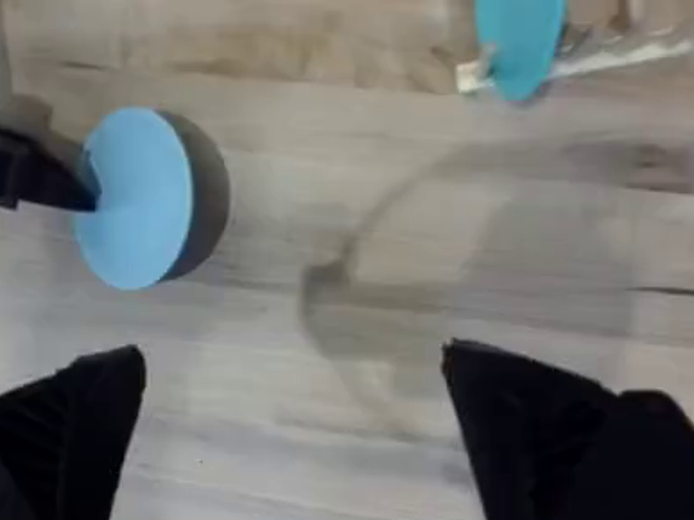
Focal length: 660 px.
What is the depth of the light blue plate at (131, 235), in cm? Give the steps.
Real size ≈ 11.2 cm
Edge pixels: (126, 289), (146, 109)
Apparent size = √((146 − 126)² + (289 − 109)²) = 181 px
Distance from the camera = focal length × real size / apparent size = 660 × 11.2 / 181 = 40.8 cm
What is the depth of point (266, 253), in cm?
43.3
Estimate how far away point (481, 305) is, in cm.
41.5
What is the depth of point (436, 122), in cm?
40.5
